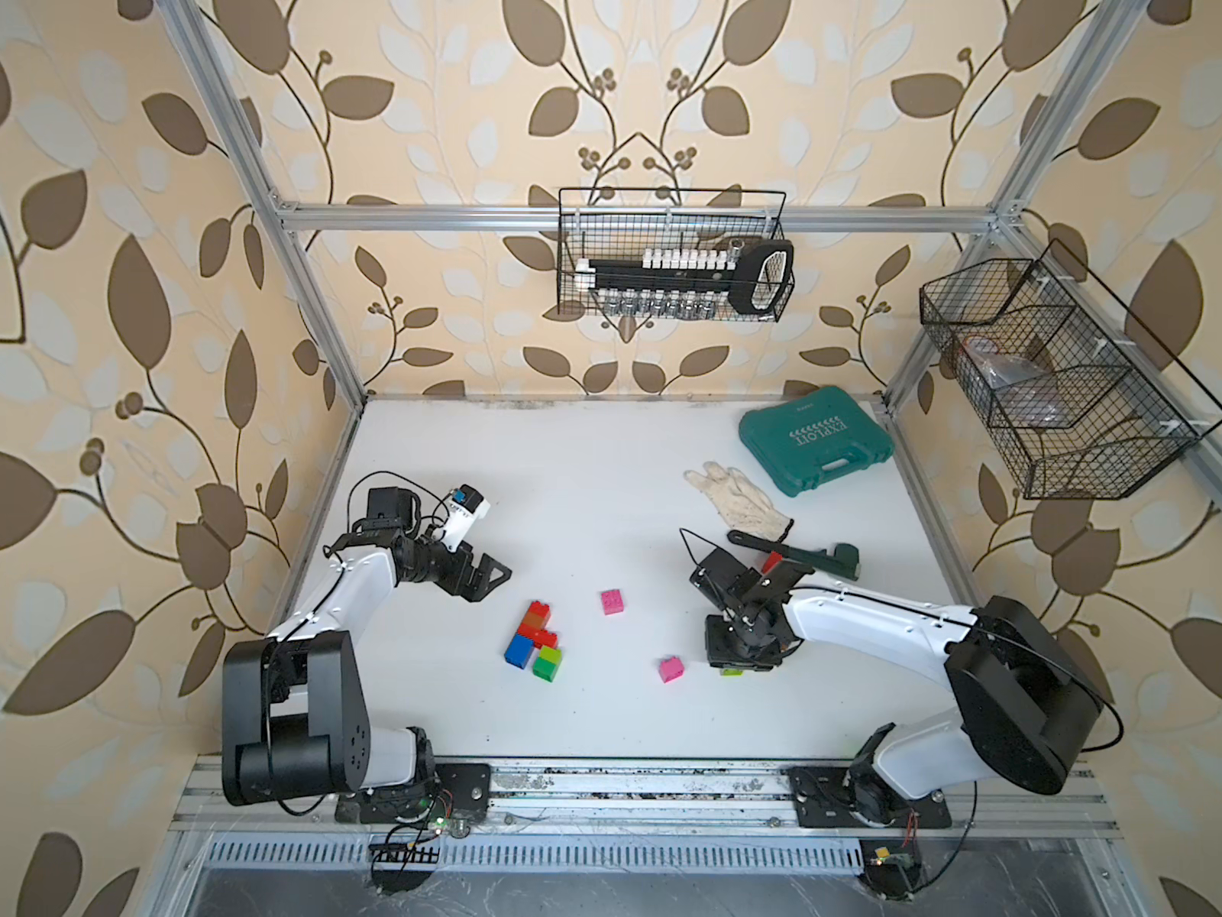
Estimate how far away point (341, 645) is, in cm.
44.8
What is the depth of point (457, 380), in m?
1.22
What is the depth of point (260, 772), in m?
0.43
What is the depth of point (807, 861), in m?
0.71
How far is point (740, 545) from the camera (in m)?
1.00
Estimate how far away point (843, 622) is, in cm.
55.6
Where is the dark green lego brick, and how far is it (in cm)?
(544, 669), 84.5 cm
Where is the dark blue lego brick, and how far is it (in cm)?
(519, 651), 87.9 cm
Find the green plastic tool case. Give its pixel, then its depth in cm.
(803, 439), 109.0 cm
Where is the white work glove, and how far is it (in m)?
(741, 503), 1.045 m
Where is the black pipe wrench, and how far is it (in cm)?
(845, 558), 97.4 cm
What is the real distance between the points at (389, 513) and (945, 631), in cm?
62.0
